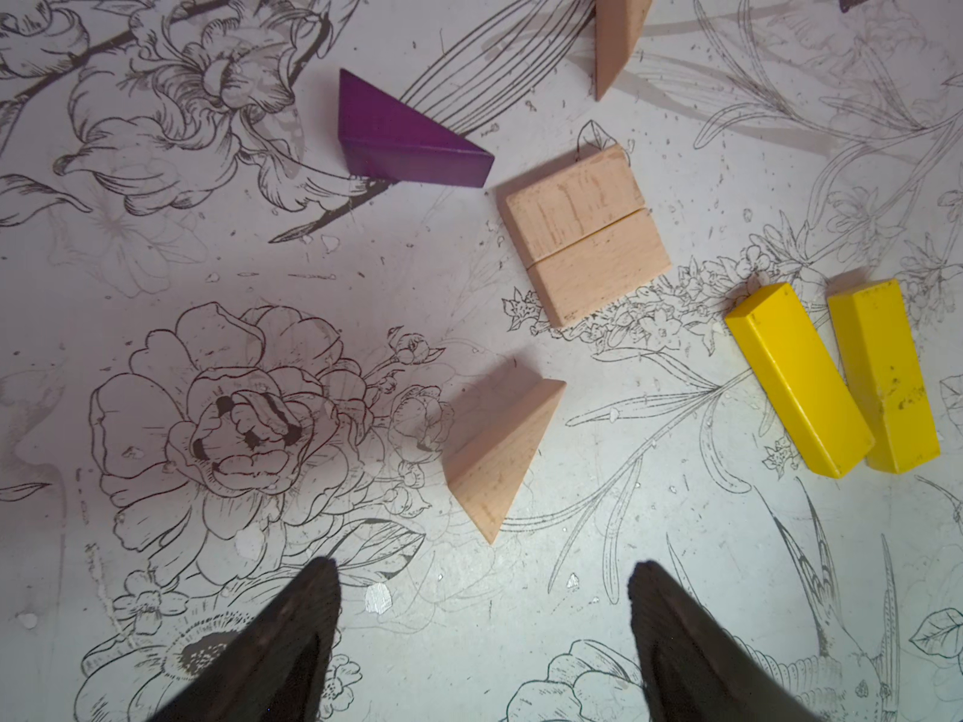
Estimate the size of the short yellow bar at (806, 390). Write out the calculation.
Actual size: about 9.5 cm
Endpoints: (753, 294), (850, 468)
Size in pixels = sqrt((850 - 753)^2 + (468 - 294)^2) = 199 px
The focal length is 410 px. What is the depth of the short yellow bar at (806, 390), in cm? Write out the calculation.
Distance = focal length * actual size / size in pixels = 410 * 9.5 / 199 = 19.6 cm
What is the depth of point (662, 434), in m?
0.199
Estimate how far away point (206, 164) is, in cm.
16.6
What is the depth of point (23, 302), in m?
0.154
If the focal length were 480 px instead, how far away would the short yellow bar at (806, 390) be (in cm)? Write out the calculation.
Distance = focal length * actual size / size in pixels = 480 * 9.5 / 199 = 22.9 cm
